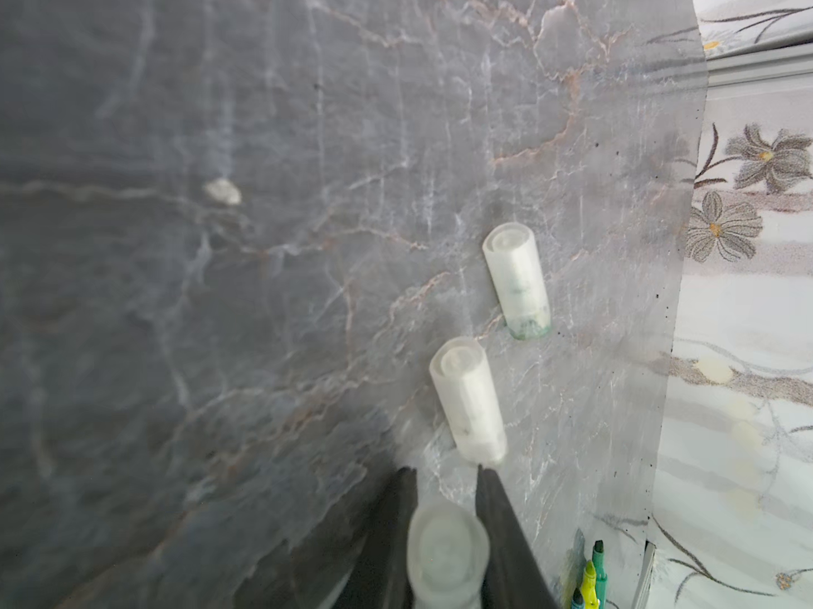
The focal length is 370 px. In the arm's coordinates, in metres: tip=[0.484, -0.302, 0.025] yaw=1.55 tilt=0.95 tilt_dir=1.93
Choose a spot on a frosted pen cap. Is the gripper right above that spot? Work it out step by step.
Frosted pen cap: at (447, 554)
Going straight down, the gripper lands at: (410, 469)
Error right in the picture ≈ -0.018 m (measured parallel to the ground, though from here the point appears right of the landing spot)
Error up in the picture ≈ 0.005 m (measured parallel to the ground, though from here the point appears below the landing spot)
Picture right, in the arm's axes = (cos(yaw), sin(yaw)) = (cos(1.55), sin(1.55)) = (0.021, 1.000)
Picture up, in the arm's axes = (-sin(yaw), cos(yaw)) = (-1.000, 0.021)
Move = error right · picture right + error up · picture up = -0.018 · (0.021, 1.000) + 0.005 · (-1.000, 0.021) = (-0.005, -0.018) m
Goal = tip + move = (0.484, -0.302) + (-0.005, -0.018) = (0.479, -0.320) m
Distance to move = √((-0.005)² + (-0.018)²) = 0.019 m
Lined up (within 0.02 m)? 0.019 < 0.02, so yes
